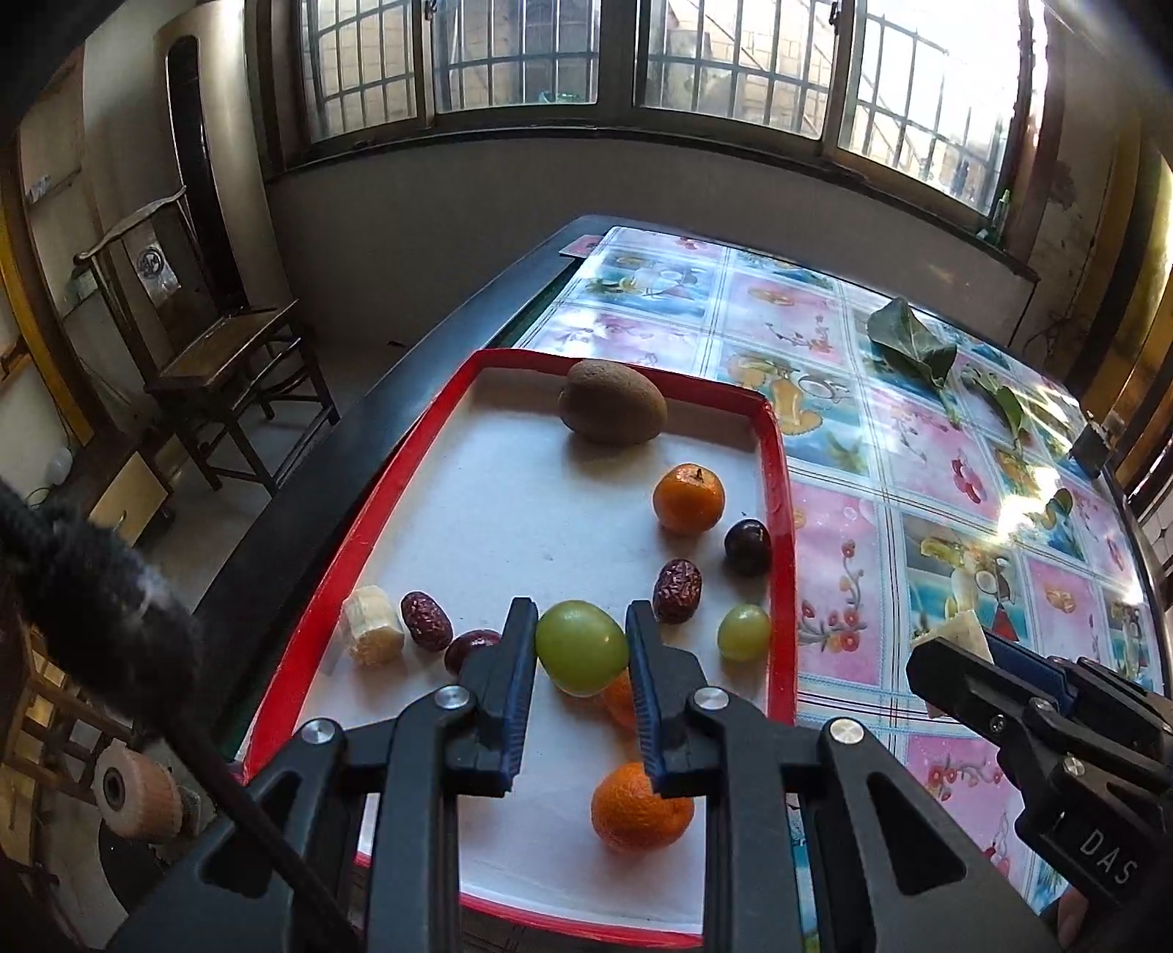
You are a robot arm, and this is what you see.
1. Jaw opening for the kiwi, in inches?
Looks like 2.5 inches.
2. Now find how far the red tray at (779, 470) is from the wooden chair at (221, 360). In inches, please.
Straight line: 50.1 inches.
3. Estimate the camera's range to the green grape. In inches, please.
4.3 inches.
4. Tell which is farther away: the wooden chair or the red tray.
The wooden chair, I'd say.
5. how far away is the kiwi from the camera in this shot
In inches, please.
Roughly 9.8 inches from the viewpoint.
